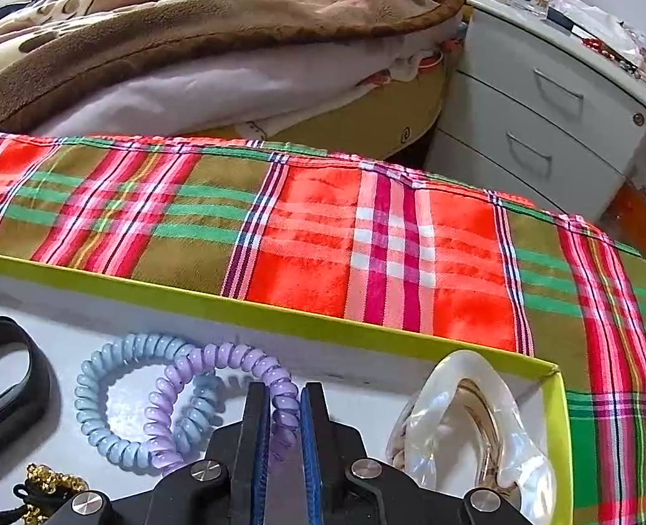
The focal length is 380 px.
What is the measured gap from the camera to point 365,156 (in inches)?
26.06

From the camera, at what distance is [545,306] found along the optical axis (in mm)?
177

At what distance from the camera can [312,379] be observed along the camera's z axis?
136 millimetres

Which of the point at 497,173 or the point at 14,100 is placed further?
the point at 497,173

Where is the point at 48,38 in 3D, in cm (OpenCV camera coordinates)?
(-45.9, -41.3, 45.9)

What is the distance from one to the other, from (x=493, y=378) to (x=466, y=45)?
702 millimetres

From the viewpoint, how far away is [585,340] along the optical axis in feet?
0.547

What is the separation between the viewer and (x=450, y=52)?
66.0cm

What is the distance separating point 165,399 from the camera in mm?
109

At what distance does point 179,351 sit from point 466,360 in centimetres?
9.8

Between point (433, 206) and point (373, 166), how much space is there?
4.0cm

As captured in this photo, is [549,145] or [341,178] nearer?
[341,178]

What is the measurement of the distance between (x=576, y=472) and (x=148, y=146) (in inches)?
11.56

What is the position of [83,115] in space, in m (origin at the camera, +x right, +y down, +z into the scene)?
(-0.236, -0.157, 0.315)

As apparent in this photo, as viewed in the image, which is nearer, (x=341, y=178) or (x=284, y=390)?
(x=284, y=390)

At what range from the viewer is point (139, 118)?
1.144ft

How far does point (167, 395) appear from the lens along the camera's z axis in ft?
0.362

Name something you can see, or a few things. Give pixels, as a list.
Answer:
- blue coil hair tie (116,398)
- purple coil hair tie (222,364)
